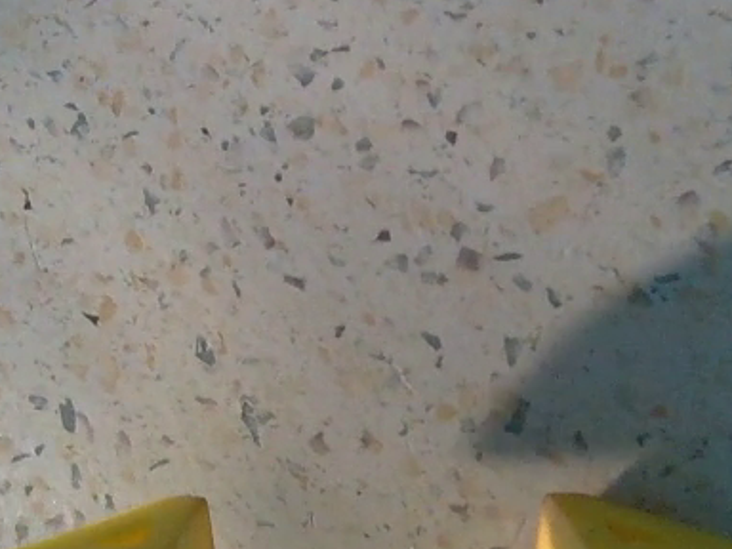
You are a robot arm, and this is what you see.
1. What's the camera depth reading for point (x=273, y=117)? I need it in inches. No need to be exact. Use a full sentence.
The camera is separated from point (x=273, y=117) by 4 in.
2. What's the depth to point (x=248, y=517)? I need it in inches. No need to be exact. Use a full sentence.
From where the picture was taken, point (x=248, y=517) is about 4 in away.
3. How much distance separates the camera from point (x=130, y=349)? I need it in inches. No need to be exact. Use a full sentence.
From the lens, point (x=130, y=349) is about 4 in away.
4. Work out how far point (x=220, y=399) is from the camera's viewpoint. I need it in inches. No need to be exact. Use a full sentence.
Relative to the camera, point (x=220, y=399) sits at a depth of 4 in.
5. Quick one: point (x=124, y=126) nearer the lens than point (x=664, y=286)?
No.
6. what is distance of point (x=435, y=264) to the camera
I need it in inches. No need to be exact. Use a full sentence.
From where the picture was taken, point (x=435, y=264) is about 4 in away.
